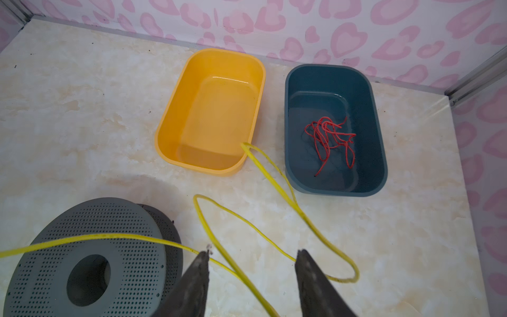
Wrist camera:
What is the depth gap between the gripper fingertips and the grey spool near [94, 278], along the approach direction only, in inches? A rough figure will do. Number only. 4
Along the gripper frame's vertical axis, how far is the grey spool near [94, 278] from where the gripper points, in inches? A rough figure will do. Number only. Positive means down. 7
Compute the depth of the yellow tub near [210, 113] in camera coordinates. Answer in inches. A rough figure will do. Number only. 15
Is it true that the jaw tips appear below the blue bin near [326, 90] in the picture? Yes.
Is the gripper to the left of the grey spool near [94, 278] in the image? No.
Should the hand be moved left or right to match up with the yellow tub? left
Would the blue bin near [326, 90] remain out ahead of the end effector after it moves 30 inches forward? No.
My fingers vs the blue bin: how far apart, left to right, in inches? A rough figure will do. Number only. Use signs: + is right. 7
